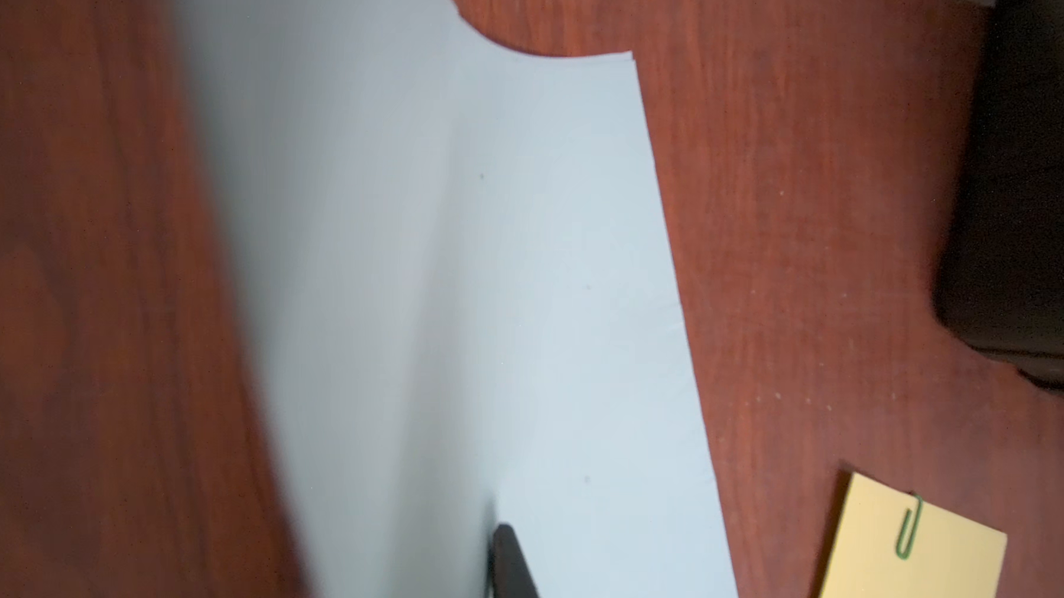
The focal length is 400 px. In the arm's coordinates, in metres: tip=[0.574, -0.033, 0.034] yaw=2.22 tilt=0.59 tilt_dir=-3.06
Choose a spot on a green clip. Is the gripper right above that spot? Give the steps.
Green clip: pixel (904, 552)
Where the gripper would land: (468, 509)
Offset right in the image ~ 0.209 m
Offset up in the image ~ -0.051 m
Image right, in the arm's axes = (cos(yaw), sin(yaw)) = (cos(2.22), sin(2.22)) = (-0.605, 0.797)
Image up, in the arm's axes = (-sin(yaw), cos(yaw)) = (-0.797, -0.605)
Move = offset right * image right + offset up * image up = 0.209 * (-0.605, 0.797) + (-0.051) * (-0.797, -0.605) = (-0.086, 0.197) m
Target = tip + move = (0.574, -0.033) + (-0.086, 0.197) = (0.488, 0.164) m
Distance to move = sqrt((-0.086)**2 + 0.197**2) = 0.215 m
Lined up (within 0.02 m)? 0.215 >= 0.02, so no
